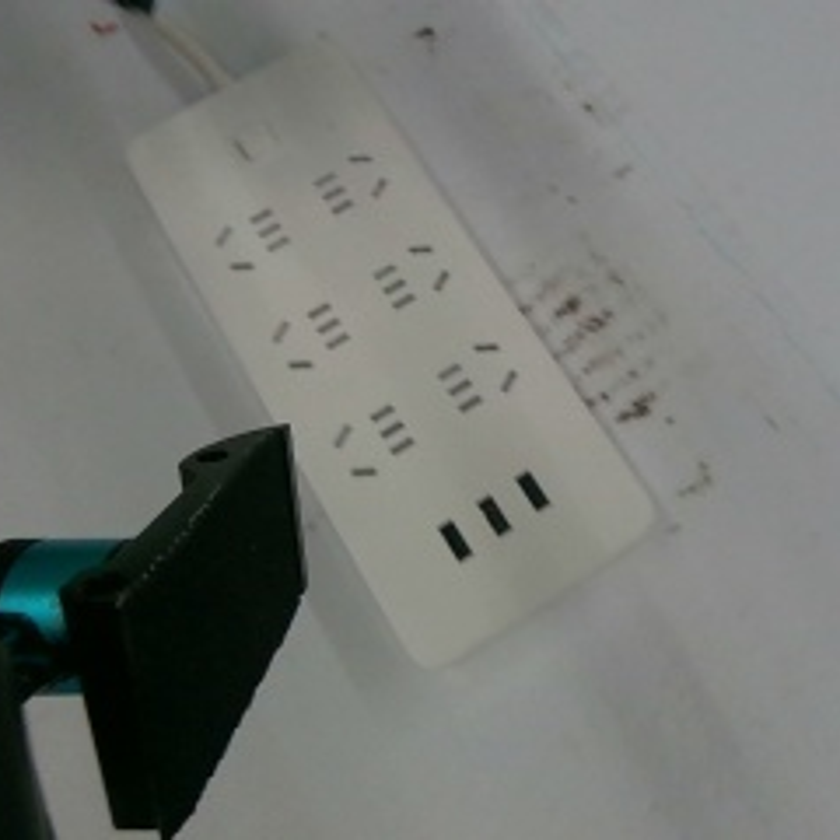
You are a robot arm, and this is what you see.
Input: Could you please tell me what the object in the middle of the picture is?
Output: It is a white power strip.
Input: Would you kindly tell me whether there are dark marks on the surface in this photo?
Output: Yes, there are dark smudges and specks on the pale surface.
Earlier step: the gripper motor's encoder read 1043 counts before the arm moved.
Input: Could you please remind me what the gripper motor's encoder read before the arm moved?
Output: 1043 counts.
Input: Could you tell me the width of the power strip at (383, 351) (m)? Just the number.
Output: 0.085
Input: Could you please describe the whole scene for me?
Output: A white power strip with several outlets and three dark rectangular ports lies diagonally on a pale, scuffed surface. A black gripper part with a teal section reaches in from the lower left. A pale cord runs from the strip's upper end toward the top of the picture.
